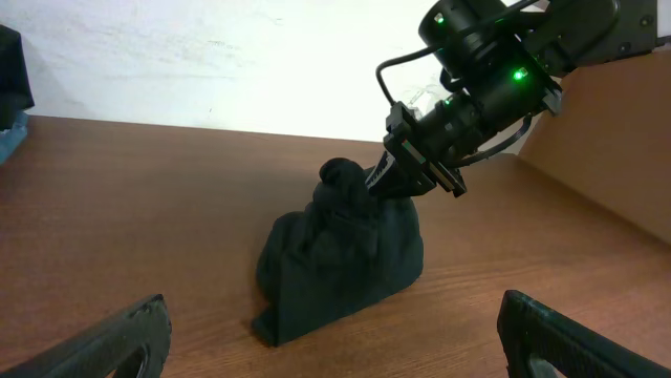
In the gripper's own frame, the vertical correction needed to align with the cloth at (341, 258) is 13.9cm down.
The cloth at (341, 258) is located 24.8cm from the end effector's fingertips.
